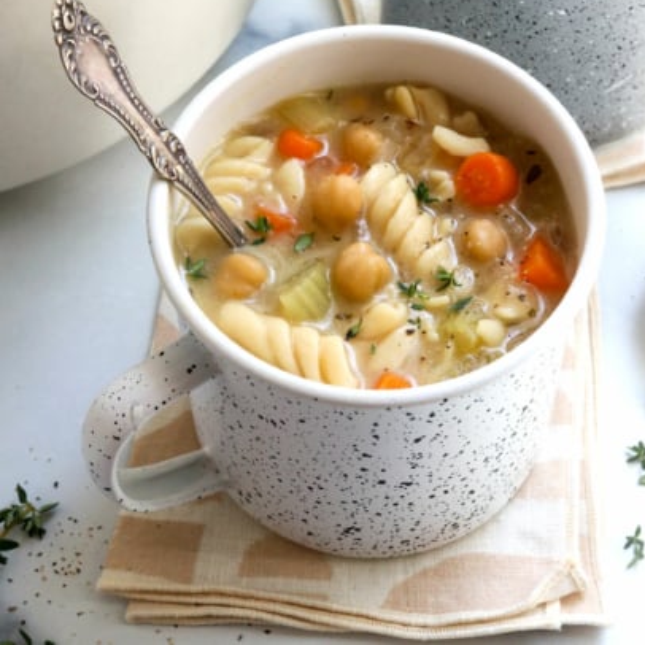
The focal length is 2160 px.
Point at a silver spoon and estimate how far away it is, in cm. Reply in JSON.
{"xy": [129, 108], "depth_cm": 45.3}
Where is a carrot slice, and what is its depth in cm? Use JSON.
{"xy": [486, 180], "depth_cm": 47.9}
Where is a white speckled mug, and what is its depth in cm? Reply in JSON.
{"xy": [323, 426], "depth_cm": 44.1}
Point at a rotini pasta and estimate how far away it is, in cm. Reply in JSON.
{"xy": [288, 345], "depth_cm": 44.6}
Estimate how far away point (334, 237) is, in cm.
47.7
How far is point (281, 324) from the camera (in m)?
0.450
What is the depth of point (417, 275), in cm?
46.9
